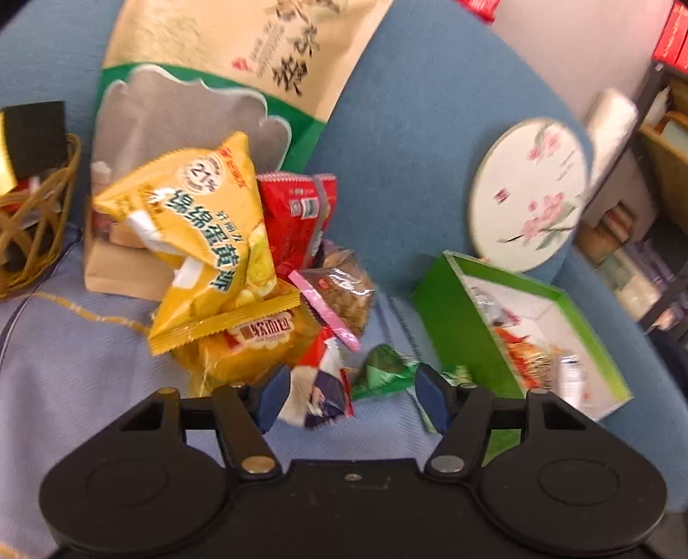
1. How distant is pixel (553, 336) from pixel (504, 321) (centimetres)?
The 3D distance between pixel (504, 321) and pixel (553, 336) comes to 21.2 centimetres.
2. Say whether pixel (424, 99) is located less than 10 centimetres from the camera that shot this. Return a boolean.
false
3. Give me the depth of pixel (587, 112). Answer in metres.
The distance between the lens and pixel (587, 112) is 0.392 metres.
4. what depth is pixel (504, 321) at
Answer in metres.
From the viewpoint of this photo, pixel (504, 321) is 0.304 metres away.
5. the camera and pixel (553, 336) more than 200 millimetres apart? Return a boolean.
true
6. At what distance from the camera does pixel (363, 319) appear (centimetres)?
The depth of pixel (363, 319) is 25.5 centimetres.
